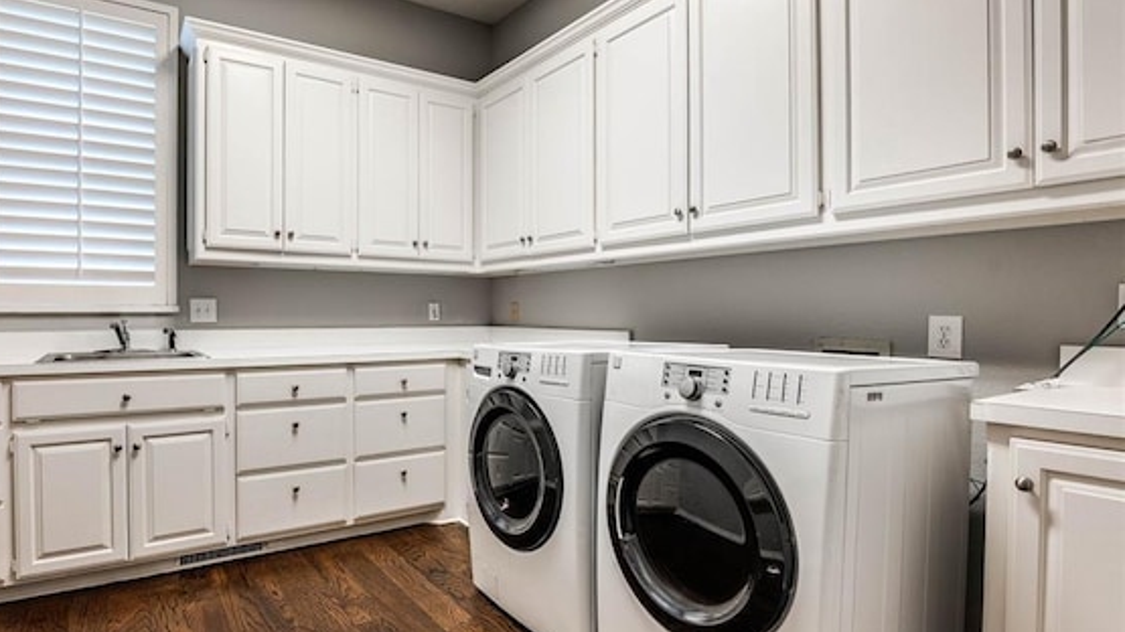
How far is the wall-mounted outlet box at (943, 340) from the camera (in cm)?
173.7
